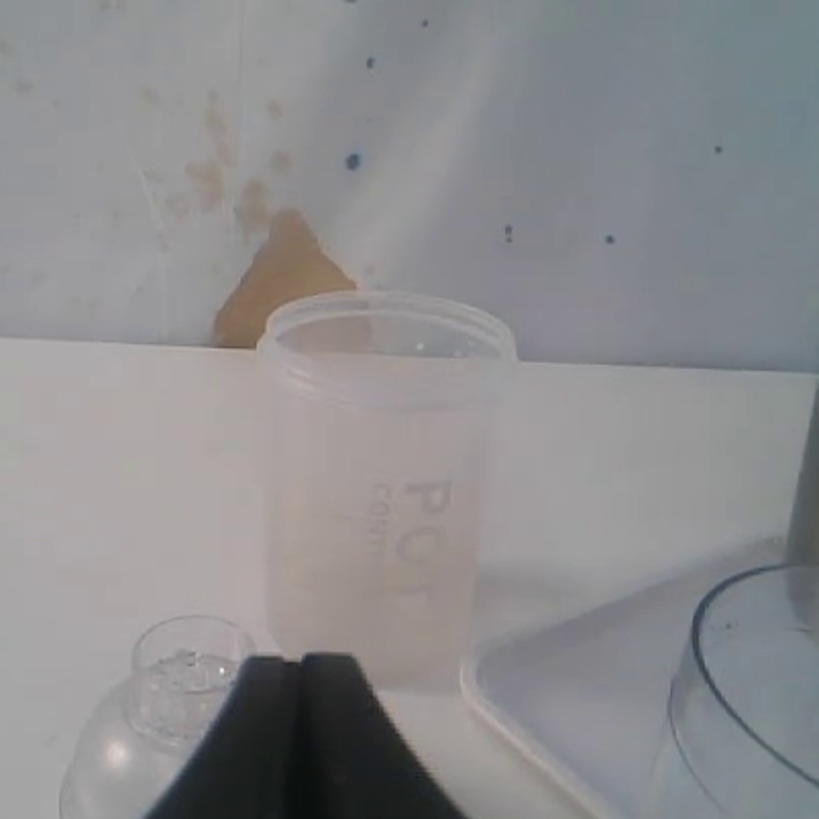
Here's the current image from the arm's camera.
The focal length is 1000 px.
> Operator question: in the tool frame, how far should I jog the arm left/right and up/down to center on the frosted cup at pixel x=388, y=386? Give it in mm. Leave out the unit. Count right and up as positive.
[35, -31]
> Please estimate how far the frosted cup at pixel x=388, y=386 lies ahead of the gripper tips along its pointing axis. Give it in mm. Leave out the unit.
233
